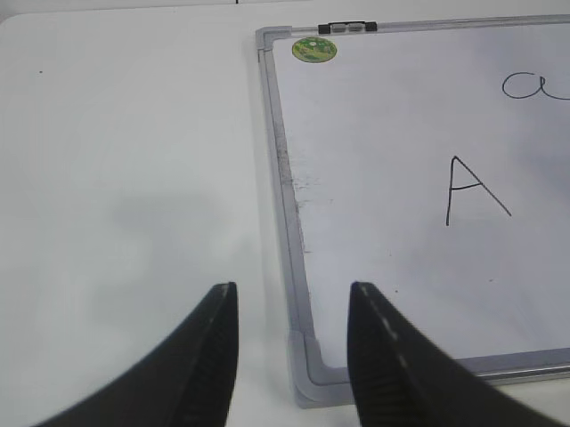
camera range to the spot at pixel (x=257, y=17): 58.3 centimetres
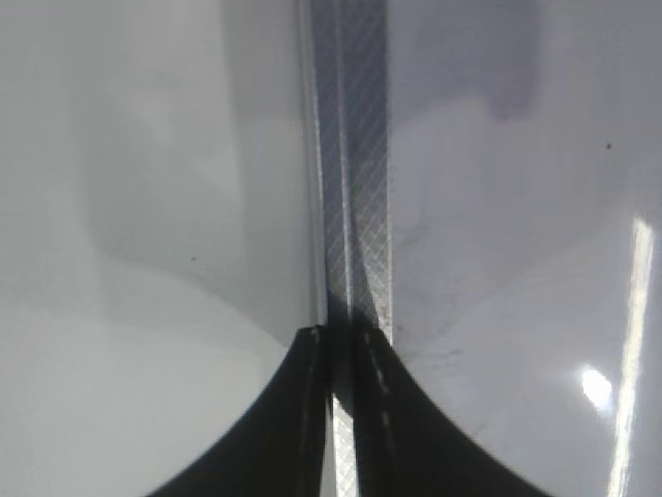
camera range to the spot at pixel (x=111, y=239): 10.6 centimetres
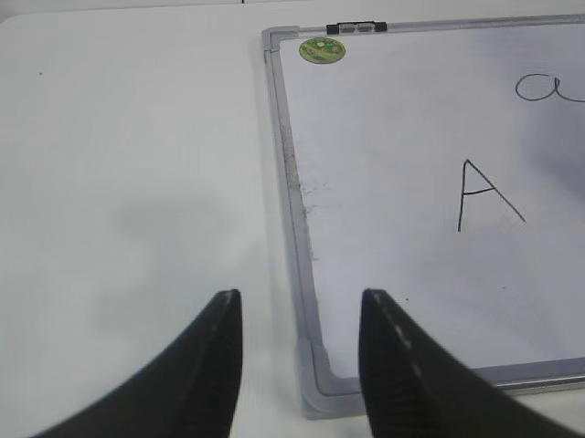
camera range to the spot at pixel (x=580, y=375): 29.8 centimetres
